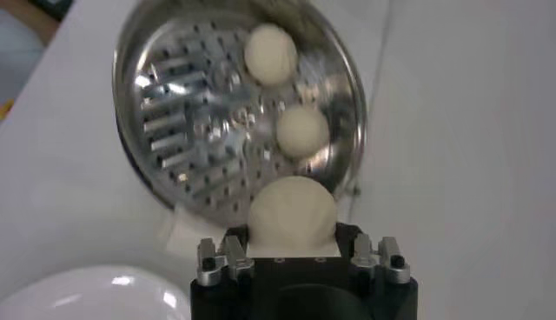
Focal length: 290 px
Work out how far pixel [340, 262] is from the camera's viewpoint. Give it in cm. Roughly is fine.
16 cm
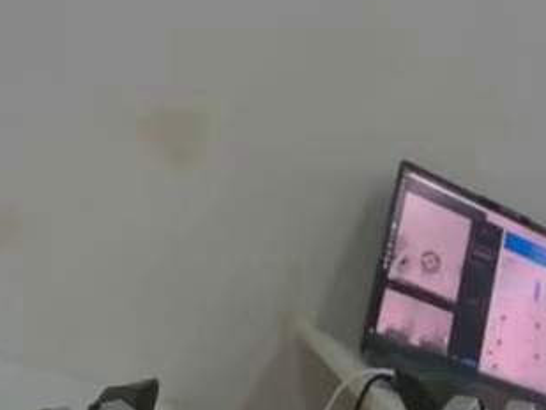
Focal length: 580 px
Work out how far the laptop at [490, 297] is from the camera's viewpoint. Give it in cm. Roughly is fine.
80 cm
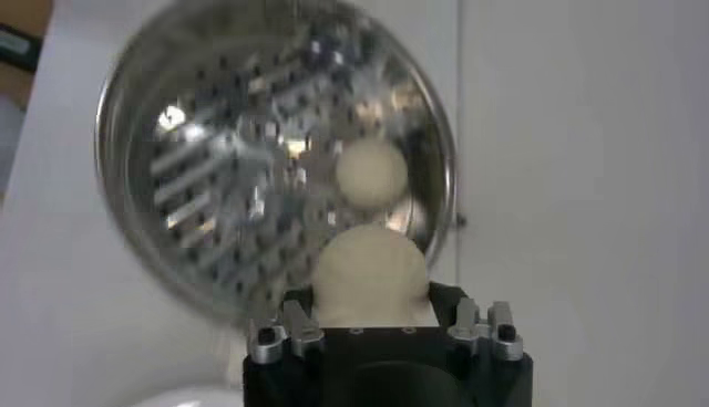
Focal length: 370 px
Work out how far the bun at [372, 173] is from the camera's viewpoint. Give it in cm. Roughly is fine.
36 cm
